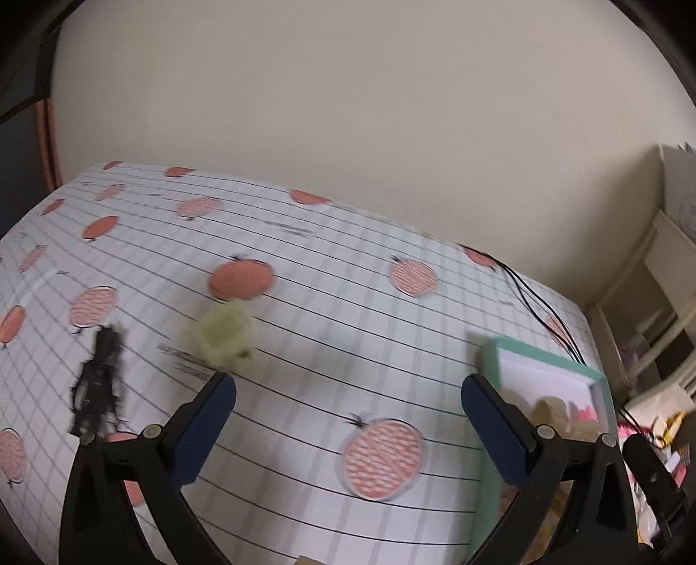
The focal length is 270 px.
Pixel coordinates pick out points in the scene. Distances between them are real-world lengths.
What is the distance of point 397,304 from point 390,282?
0.033 meters

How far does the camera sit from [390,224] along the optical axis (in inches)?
15.56

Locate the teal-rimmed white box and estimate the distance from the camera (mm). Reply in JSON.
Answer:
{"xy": [552, 360], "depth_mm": 245}

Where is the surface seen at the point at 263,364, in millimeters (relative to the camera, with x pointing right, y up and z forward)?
(-69, -54, 209)

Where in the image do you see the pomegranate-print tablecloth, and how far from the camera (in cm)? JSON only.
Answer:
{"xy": [305, 304], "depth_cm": 26.1}

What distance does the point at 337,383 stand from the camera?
0.211 meters

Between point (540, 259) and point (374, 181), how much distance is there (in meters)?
0.347

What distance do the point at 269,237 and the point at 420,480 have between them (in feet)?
1.010

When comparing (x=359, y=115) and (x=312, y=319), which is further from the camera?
(x=359, y=115)

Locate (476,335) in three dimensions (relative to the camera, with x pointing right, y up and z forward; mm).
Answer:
(149, -42, 280)

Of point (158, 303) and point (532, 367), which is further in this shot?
point (532, 367)

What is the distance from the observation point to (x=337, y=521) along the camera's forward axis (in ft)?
0.445

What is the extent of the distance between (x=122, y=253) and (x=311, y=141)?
0.336 metres

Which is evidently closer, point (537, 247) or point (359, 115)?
point (359, 115)

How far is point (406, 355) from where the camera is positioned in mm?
243

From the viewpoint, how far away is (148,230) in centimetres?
28.8

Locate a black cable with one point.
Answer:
[535,304]

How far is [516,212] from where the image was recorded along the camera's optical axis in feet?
1.231

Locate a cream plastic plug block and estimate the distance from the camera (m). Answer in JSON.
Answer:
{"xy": [226, 333], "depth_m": 0.191}

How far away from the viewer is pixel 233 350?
18.5cm

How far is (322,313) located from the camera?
0.258m
